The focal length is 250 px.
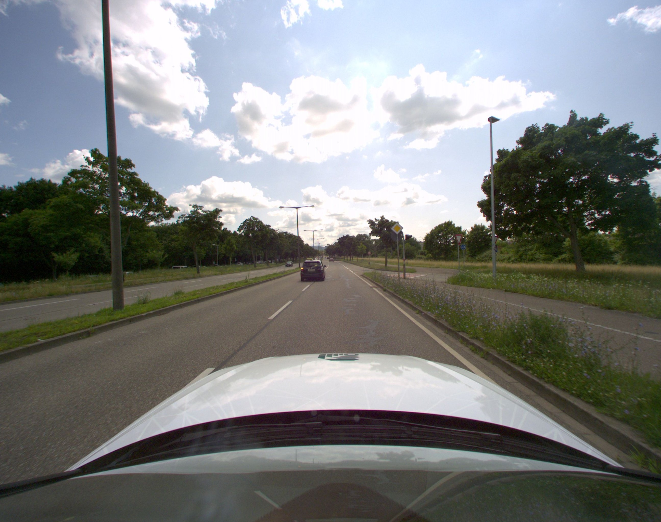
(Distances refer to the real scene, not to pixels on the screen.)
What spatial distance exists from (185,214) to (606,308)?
120ft

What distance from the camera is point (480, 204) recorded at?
70.1 ft

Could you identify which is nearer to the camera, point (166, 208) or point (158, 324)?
point (158, 324)

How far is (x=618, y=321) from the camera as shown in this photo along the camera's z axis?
16.0 ft

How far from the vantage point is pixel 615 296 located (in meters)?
6.53

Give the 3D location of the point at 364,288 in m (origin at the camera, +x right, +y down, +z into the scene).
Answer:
(1.54, 1.54, 13.19)

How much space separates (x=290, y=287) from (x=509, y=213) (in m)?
18.6

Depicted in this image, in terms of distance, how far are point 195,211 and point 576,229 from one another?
40.0 m

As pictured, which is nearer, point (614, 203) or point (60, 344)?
point (60, 344)

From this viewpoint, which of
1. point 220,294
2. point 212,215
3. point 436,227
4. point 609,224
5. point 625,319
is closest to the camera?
point 625,319

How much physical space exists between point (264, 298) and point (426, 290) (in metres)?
6.54

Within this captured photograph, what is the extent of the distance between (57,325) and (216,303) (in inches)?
166

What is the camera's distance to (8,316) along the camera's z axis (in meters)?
8.66

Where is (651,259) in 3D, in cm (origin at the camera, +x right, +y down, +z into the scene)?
(4566, 0, 3568)

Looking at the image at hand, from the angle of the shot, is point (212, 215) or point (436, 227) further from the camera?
point (436, 227)

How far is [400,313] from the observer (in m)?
7.10

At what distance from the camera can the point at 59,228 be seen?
18.0 m

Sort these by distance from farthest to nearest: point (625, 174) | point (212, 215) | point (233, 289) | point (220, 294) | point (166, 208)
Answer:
point (212, 215), point (166, 208), point (625, 174), point (233, 289), point (220, 294)

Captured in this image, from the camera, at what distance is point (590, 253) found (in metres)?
39.8

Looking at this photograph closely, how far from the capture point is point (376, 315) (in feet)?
22.4

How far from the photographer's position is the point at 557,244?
4584 centimetres

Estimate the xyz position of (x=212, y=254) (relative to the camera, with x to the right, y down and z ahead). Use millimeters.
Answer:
(-37541, -1563, 75375)

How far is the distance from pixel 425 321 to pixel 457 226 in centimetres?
6761
